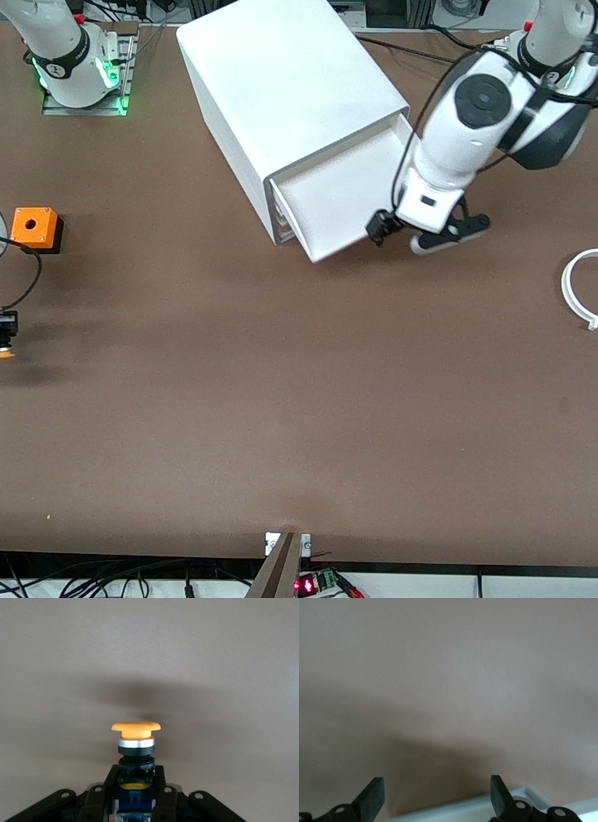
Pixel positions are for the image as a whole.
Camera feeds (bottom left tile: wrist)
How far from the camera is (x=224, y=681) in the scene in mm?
226

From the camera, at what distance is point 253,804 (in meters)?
0.267

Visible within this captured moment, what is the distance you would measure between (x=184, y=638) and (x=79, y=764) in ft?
0.700

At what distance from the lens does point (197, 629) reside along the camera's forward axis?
21.2 cm

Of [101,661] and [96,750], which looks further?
[96,750]

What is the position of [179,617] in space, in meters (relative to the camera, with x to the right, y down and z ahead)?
(0.033, -0.108, 0.208)

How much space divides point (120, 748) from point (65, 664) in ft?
0.458

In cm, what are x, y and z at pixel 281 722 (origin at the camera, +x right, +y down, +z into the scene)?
(17.5, 1.6, 24.0)

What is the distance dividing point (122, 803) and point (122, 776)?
0.72 inches

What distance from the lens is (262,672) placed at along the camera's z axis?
0.225 meters

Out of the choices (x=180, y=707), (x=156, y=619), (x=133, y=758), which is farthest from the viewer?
(x=180, y=707)

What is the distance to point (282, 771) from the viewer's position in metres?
0.256

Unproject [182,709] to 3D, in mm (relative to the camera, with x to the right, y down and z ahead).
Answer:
(40, -2, 232)

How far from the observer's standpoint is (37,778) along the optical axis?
24.8 centimetres

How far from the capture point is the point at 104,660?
21.6cm

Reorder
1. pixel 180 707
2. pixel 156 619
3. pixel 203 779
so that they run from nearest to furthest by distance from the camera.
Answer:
pixel 156 619 → pixel 180 707 → pixel 203 779

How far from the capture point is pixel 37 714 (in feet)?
0.750

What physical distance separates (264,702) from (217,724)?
0.223 feet

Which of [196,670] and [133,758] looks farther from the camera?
[196,670]

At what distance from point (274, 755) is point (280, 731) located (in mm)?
35

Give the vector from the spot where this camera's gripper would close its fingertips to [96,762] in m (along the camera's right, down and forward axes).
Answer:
(-0.063, 0.011, 0.082)

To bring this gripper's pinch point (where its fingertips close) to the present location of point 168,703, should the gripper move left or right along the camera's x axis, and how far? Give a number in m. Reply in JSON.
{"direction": "right", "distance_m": 0.033}

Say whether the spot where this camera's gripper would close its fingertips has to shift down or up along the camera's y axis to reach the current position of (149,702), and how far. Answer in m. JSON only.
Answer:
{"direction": "up", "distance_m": 0.070}

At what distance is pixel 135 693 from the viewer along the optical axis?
22.6 centimetres

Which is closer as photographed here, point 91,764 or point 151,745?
point 151,745

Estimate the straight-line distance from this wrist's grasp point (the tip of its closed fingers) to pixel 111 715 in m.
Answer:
0.095

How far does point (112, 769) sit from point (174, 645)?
6.07 inches
